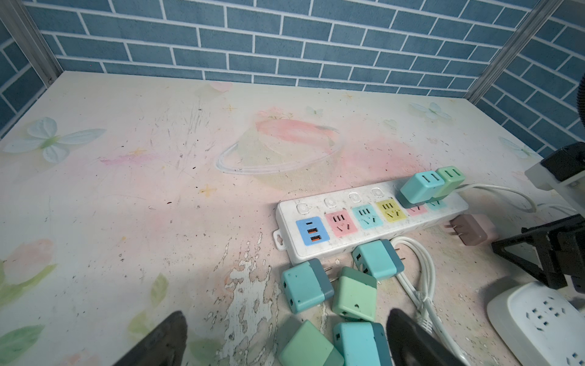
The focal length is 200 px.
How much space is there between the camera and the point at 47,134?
0.33 meters

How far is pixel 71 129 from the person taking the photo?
13.60 inches

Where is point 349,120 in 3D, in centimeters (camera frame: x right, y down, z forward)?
(15.9, -17.8, 49.6)

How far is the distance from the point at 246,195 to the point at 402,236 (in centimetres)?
23.6

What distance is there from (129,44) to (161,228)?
1.484ft

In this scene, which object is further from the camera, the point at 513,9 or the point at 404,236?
the point at 513,9

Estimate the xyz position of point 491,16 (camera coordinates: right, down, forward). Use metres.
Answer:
(0.566, -0.470, 0.565)

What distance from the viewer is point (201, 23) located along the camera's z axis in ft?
1.50

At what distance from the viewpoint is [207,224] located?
0.910 feet

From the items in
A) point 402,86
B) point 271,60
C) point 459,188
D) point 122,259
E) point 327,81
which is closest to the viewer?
point 122,259

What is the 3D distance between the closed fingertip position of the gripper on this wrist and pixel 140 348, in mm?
55

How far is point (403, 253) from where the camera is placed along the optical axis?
11.61 inches

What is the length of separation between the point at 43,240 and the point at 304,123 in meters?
0.44

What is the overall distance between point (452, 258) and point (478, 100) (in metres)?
0.75

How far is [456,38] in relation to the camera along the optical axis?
1.934 feet

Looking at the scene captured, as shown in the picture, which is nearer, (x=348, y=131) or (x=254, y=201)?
(x=254, y=201)

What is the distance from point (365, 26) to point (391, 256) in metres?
0.55

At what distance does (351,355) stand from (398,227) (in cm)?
16.7

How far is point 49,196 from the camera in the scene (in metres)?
0.27

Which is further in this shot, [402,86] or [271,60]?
[402,86]

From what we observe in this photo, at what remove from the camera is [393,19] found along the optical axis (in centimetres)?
52.2

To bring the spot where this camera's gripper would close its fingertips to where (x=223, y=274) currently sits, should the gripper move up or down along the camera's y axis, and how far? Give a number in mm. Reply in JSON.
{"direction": "down", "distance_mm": 30}

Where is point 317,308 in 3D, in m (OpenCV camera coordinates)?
(0.038, 0.116, 0.234)

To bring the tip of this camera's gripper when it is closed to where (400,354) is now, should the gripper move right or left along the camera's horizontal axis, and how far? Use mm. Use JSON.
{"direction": "right", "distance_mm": 46}

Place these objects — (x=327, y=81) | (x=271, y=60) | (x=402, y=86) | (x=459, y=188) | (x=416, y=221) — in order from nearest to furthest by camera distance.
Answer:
(x=416, y=221) → (x=459, y=188) → (x=271, y=60) → (x=327, y=81) → (x=402, y=86)

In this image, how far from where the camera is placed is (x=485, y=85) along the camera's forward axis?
703 millimetres

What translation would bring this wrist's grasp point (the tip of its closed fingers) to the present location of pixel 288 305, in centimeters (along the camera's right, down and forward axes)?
(0.6, 6.1, 13.8)
